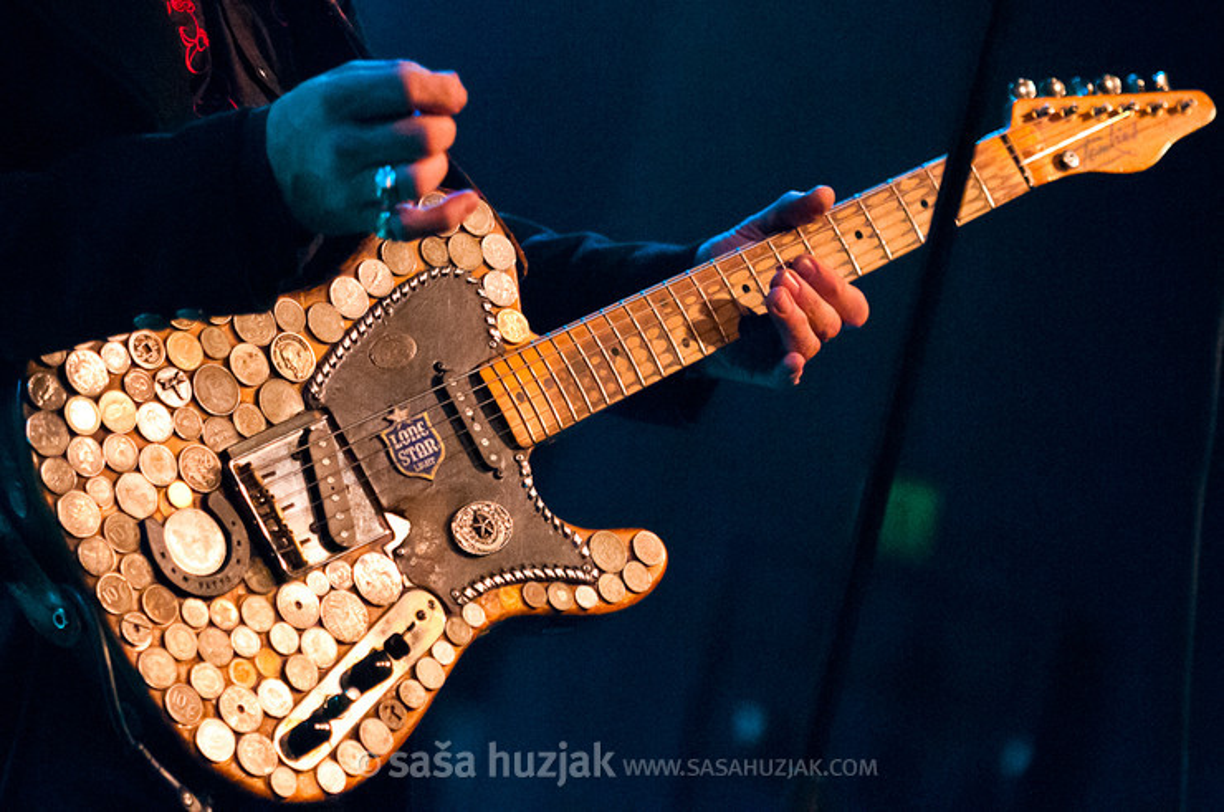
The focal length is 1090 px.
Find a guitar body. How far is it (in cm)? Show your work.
Location: (310, 510)
Opposite edges: (81, 584), (513, 440)
Apparent size = sqrt((513 - 81)^2 + (584 - 440)^2) = 455 px
Actual size: about 27.6 cm
Depth = focal length * actual size / apparent size = 1090 * 27.6 / 455 = 66.1 cm
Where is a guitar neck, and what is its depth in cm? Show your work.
Location: (723, 298)
Opposite edges: (500, 407), (1016, 159)
Apparent size = sqrt((1016 - 500)^2 + (407 - 159)^2) = 573 px
Actual size: about 42.5 cm
Depth = focal length * actual size / apparent size = 1090 * 42.5 / 573 = 80.8 cm
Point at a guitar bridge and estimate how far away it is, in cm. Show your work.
Location: (305, 493)
Opposite edges: (260, 434), (348, 549)
Apparent size = sqrt((348 - 260)^2 + (549 - 434)^2) = 145 px
Actual size: about 8.8 cm
Depth = focal length * actual size / apparent size = 1090 * 8.8 / 145 = 66.2 cm
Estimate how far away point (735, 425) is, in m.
1.12
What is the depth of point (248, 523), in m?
0.64
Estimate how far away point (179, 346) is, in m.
0.64
